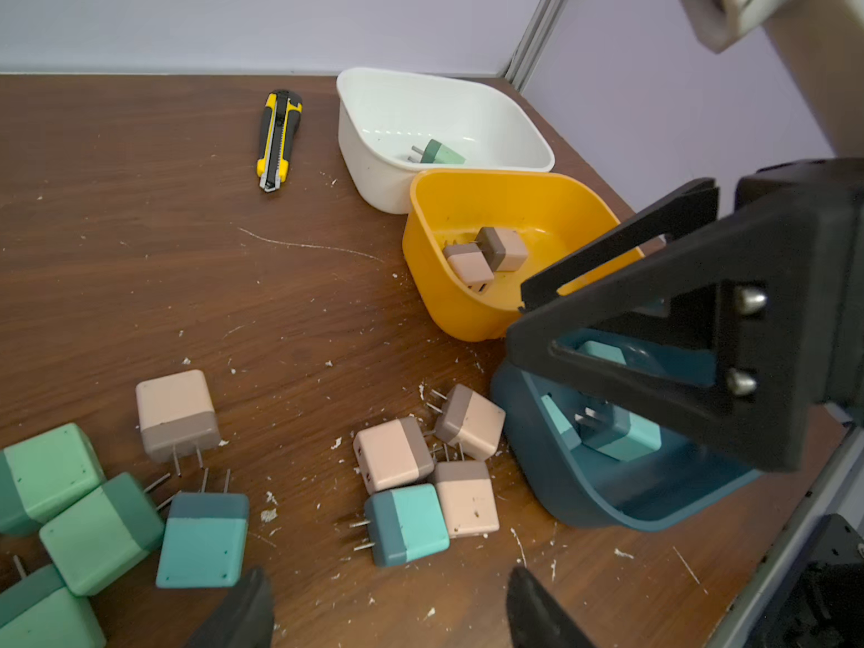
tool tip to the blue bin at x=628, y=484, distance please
31.5 centimetres
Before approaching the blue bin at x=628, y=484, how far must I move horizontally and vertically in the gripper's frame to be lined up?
right: 21.2 centimetres, down: 14.6 centimetres
